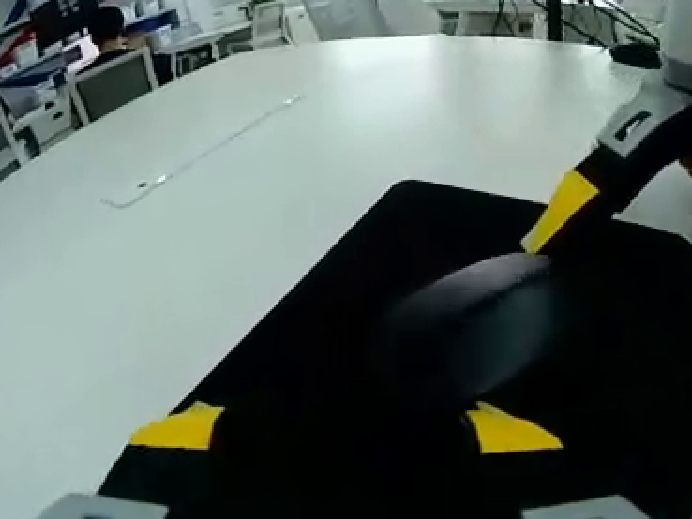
<question>Which lies at a shorter distance from the camera: pixel [522, 88] or pixel [293, 240]?
A: pixel [522, 88]
B: pixel [293, 240]</question>
<answer>B: pixel [293, 240]</answer>
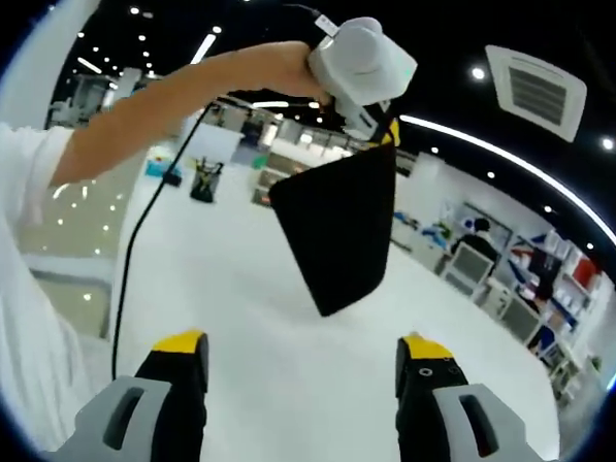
<question>Which lies at a shorter distance from the camera: pixel [252, 178] or pixel [360, 404]?
A: pixel [360, 404]
B: pixel [252, 178]</question>
<answer>A: pixel [360, 404]</answer>
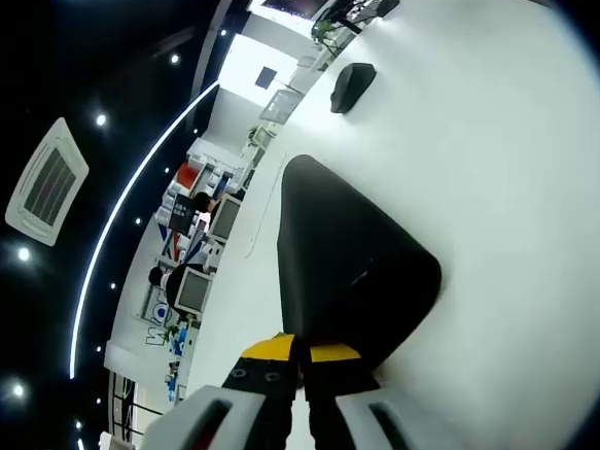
<question>Which lies at a shorter distance from the camera: pixel [182, 101] or pixel [315, 303]?
A: pixel [182, 101]
B: pixel [315, 303]</question>
<answer>B: pixel [315, 303]</answer>
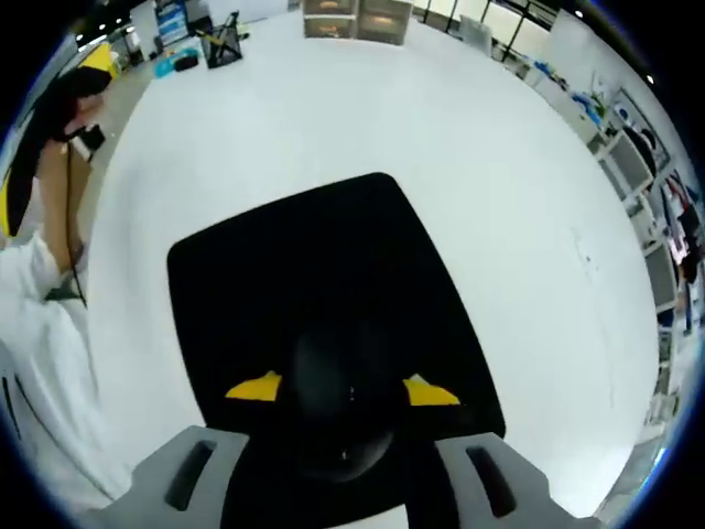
<question>Which lies at a shorter distance from the camera: pixel [291, 122] or pixel [321, 186]?
A: pixel [321, 186]
B: pixel [291, 122]</question>
<answer>A: pixel [321, 186]</answer>
